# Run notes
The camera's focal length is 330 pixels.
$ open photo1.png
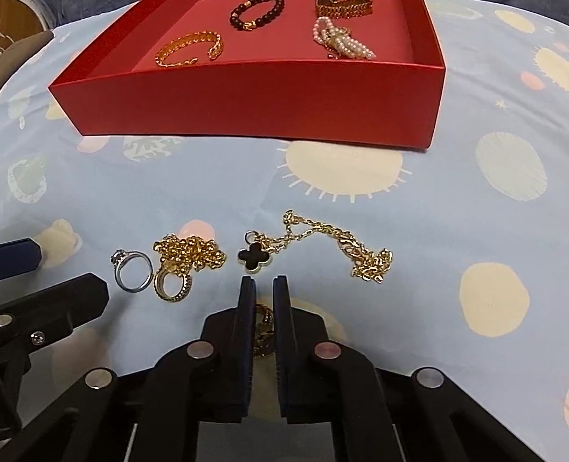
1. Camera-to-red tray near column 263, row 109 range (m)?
0.158 metres.
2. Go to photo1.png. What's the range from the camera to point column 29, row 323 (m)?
0.080 metres.
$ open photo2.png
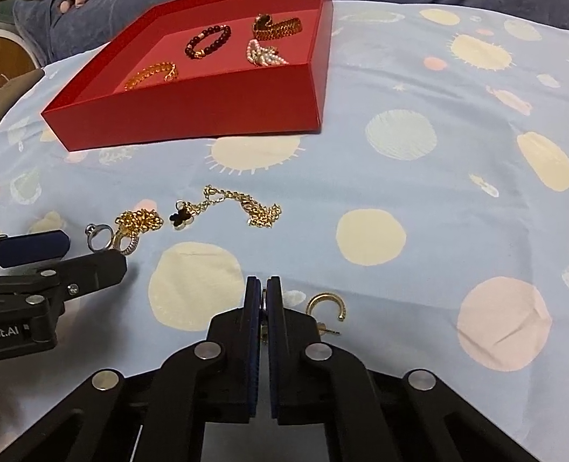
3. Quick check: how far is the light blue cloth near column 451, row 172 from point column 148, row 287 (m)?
0.180 metres.
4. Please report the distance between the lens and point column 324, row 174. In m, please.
0.188 metres.
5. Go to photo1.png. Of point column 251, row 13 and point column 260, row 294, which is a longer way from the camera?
Point column 251, row 13.
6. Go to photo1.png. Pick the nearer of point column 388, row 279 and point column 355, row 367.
Point column 355, row 367.
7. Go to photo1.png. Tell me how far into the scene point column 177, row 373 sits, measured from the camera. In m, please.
0.069 metres.
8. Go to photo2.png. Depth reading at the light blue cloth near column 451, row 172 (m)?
0.172 metres.
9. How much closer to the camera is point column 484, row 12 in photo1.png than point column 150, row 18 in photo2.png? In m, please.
0.111 metres.
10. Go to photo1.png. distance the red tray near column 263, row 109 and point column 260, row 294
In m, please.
0.090 metres.
